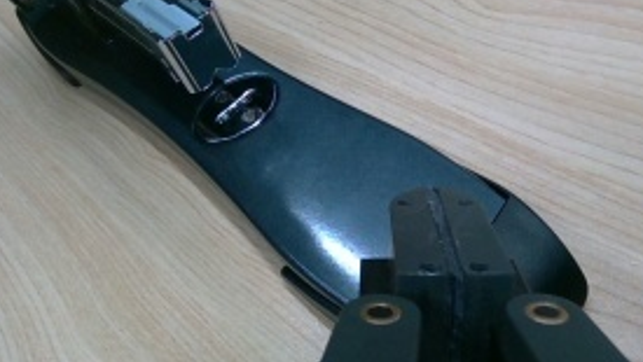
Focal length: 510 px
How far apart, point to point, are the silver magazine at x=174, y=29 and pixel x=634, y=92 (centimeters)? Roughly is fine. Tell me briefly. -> Estimated: 13 centimetres.
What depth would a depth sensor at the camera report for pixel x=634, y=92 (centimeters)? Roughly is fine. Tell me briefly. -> Somewhere near 14 centimetres.
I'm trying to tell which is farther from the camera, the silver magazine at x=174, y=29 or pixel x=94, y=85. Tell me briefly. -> Pixel x=94, y=85 is further away.
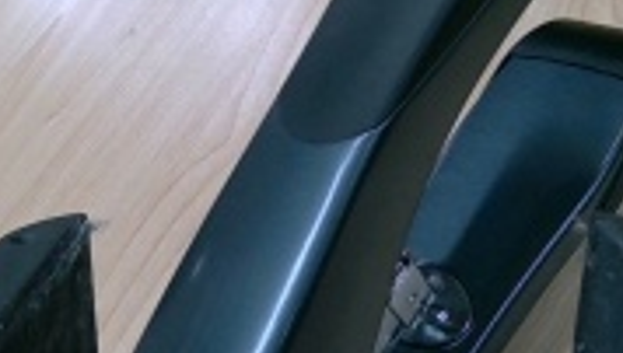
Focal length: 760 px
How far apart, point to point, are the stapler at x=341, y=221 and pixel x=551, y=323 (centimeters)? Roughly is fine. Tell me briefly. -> Estimated: 9 centimetres.
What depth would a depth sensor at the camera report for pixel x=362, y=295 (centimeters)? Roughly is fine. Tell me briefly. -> Somewhere near 15 centimetres.
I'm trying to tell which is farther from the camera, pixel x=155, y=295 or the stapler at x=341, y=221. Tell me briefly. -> Pixel x=155, y=295 is further away.
